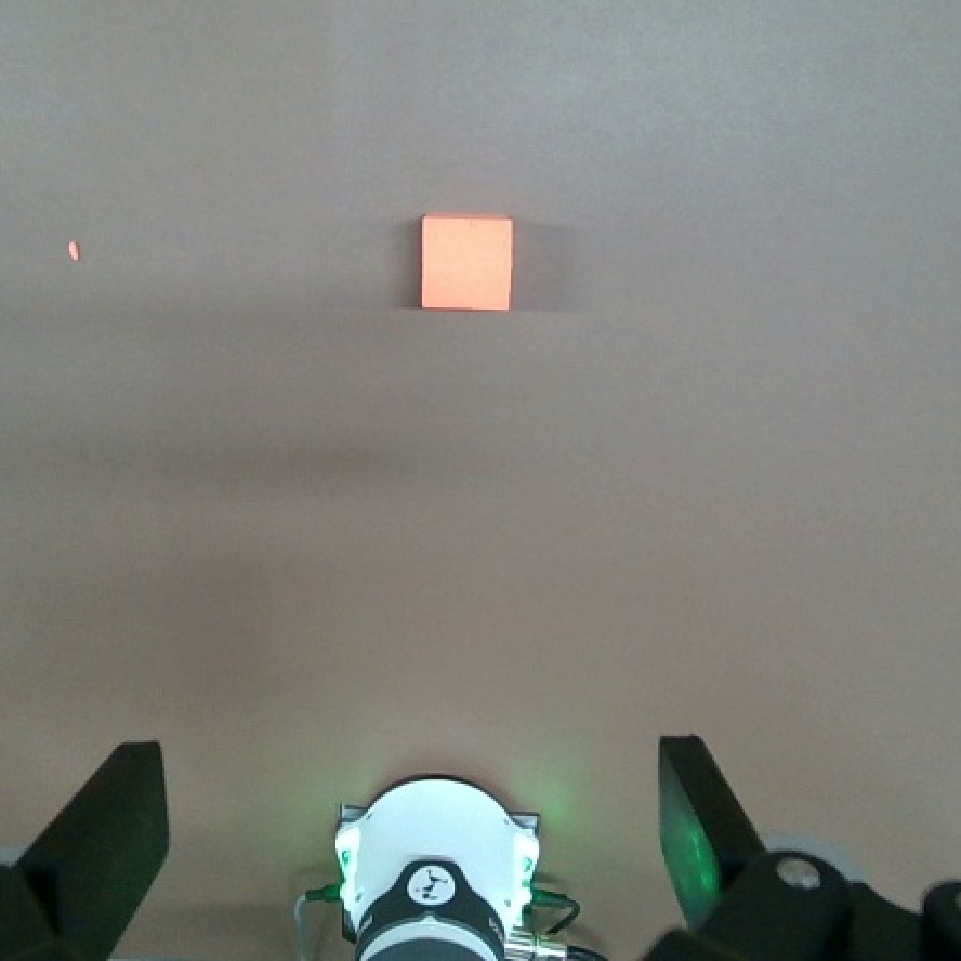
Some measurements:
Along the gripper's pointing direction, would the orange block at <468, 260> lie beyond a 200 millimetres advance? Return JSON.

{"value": true}

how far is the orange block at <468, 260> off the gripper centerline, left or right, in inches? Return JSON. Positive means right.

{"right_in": 0.6}

